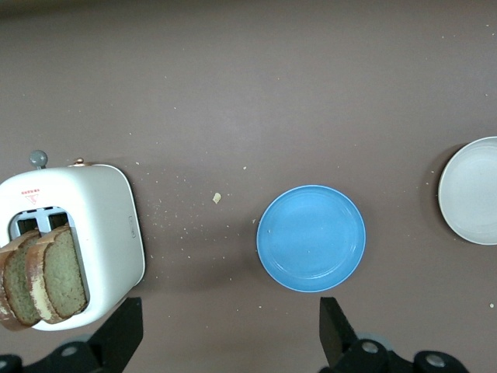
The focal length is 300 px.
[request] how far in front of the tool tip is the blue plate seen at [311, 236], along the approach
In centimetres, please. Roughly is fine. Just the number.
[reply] 40
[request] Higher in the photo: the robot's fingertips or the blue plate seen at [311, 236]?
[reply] The blue plate seen at [311, 236].
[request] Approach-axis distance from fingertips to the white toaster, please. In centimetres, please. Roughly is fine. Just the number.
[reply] 26
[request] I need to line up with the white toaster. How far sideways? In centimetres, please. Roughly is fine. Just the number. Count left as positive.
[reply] 20
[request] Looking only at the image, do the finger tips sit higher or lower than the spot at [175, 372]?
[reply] Higher.
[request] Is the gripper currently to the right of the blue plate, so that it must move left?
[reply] No.
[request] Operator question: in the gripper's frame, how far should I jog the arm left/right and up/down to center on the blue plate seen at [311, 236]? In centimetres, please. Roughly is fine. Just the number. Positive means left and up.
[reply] [-12, -6]
